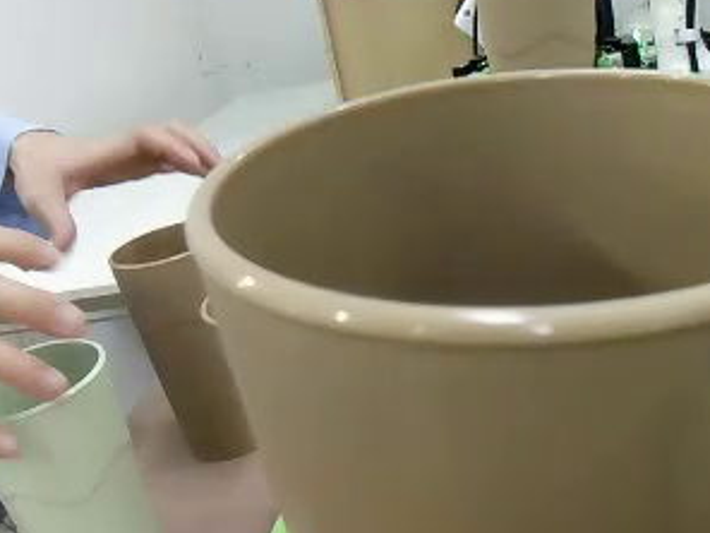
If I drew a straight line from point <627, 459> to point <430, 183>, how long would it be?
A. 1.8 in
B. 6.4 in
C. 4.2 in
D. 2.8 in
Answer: D.
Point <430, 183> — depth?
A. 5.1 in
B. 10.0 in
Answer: A.
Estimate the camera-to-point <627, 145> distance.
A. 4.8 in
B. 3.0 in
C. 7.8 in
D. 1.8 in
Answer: A.
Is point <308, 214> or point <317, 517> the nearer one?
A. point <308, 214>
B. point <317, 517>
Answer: B.
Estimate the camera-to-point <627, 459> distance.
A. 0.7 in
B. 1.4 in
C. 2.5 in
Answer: C.
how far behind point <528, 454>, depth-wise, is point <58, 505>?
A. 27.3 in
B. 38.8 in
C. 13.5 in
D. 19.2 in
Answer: C.
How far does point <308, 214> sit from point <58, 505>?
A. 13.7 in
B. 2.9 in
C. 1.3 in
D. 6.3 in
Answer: A.
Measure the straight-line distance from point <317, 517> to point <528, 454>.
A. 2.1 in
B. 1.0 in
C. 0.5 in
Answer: B.
